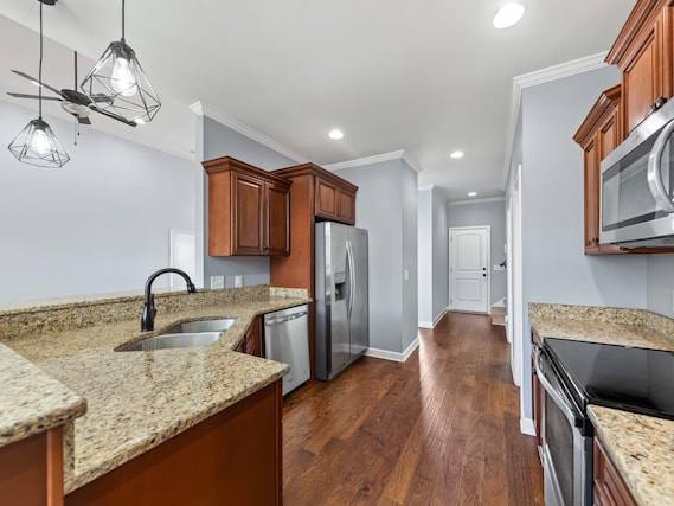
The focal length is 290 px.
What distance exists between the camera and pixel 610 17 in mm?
1595

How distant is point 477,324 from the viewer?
18.0 feet

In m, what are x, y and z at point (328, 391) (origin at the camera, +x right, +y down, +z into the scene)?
(-0.07, 1.38, 2.86)

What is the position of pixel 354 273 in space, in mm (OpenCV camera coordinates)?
(228, 242, 3420)

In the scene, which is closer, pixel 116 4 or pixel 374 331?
pixel 116 4

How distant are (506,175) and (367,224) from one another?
2536 millimetres

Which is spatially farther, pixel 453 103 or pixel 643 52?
pixel 453 103

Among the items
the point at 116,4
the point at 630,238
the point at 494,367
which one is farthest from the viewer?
the point at 494,367

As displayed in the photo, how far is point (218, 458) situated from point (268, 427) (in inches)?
8.1

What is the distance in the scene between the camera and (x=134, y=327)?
6.11 feet

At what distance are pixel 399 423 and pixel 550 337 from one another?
4.40ft

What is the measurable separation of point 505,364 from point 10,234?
5.63 metres

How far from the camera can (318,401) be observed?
8.80ft

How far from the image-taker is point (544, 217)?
205 cm

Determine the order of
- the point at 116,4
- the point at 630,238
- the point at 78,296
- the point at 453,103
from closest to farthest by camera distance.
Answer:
1. the point at 630,238
2. the point at 116,4
3. the point at 78,296
4. the point at 453,103

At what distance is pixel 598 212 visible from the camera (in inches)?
63.0

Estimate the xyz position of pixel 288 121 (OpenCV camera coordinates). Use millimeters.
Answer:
(-492, -1371, 3013)

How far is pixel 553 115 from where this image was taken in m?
2.04

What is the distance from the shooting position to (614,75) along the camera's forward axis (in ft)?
6.20

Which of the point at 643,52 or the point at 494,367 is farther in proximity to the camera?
the point at 494,367

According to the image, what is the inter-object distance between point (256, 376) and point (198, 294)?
6.14ft

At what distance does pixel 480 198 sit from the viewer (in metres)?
6.48

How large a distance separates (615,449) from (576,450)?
1.14ft
